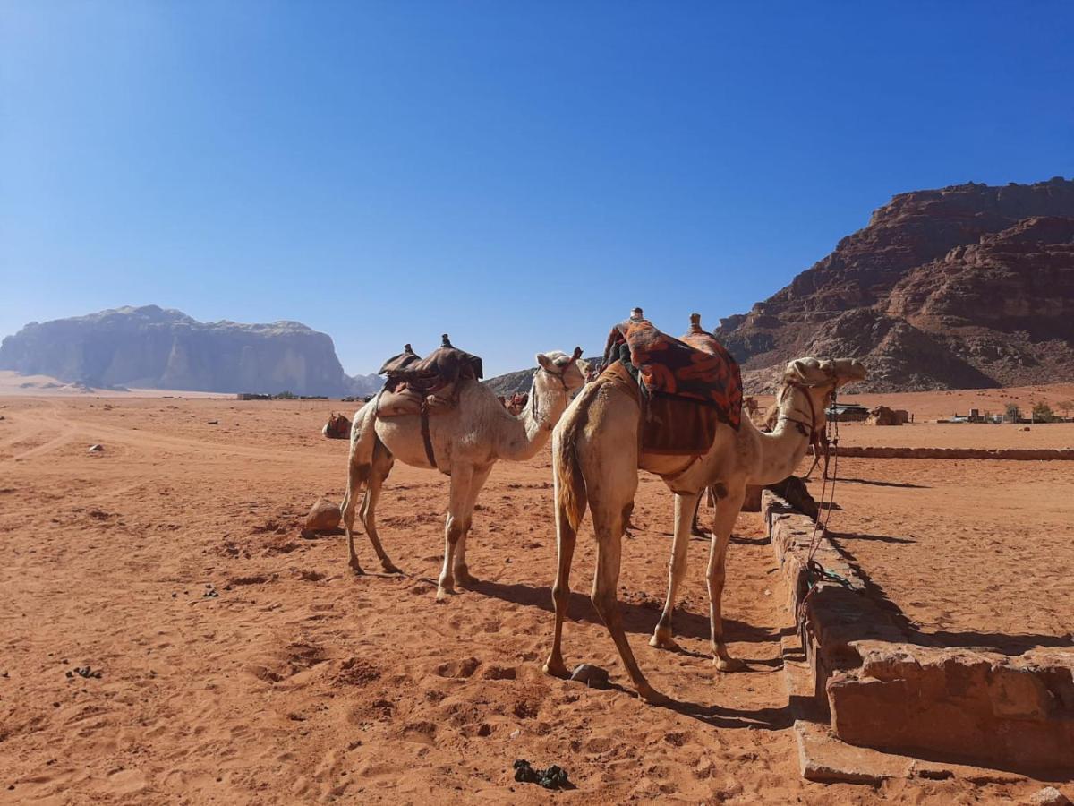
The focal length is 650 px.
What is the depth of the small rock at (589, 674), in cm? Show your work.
Endpoints: (571, 671), (609, 684)
True size ≈ 30.6 cm
Size in pixels = √((609 - 571)² + (684 - 671)²) = 40 px
Depth = focal length × true size / size in pixels = 650 × 30.6 / 40 = 497.2 cm
